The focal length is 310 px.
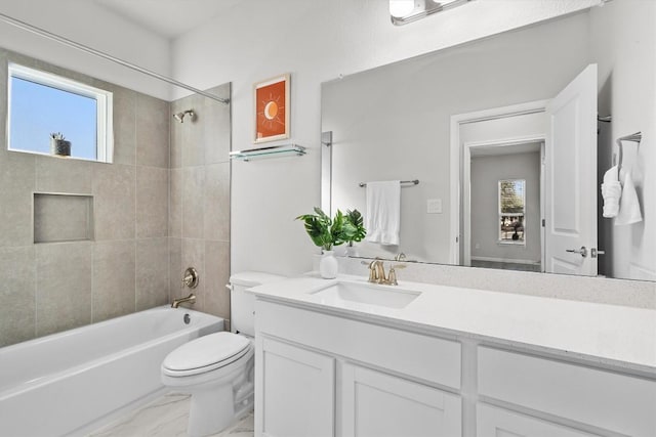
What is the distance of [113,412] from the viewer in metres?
1.74

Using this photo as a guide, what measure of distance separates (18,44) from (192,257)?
1.70 meters

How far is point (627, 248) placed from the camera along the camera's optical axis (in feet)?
3.77

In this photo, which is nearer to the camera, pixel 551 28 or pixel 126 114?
pixel 551 28

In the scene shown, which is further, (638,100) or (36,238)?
(36,238)

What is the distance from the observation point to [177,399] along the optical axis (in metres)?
1.95

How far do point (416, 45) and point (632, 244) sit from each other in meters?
1.26

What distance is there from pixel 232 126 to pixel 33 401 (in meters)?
1.88

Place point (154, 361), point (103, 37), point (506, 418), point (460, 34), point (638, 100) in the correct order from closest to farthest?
point (506, 418) → point (638, 100) → point (460, 34) → point (154, 361) → point (103, 37)

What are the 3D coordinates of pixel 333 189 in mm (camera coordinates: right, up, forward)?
(33, 167, 1822)

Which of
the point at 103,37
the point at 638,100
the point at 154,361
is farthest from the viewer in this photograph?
the point at 103,37

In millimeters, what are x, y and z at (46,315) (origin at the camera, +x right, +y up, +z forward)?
(-1801, -623, 2004)

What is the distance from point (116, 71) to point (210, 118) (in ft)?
2.46

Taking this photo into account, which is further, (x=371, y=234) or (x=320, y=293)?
(x=371, y=234)

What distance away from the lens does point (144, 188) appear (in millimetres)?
2545

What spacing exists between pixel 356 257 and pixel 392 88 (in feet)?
3.05

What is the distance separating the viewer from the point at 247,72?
221cm

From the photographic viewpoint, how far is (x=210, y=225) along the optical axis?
245 cm

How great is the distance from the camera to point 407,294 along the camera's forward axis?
1396mm

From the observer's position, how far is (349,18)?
1.77 meters

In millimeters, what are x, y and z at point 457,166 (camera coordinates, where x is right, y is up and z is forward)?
(613, 247, 1479)

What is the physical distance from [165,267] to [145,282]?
204 millimetres

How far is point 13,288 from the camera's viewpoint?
1.88m
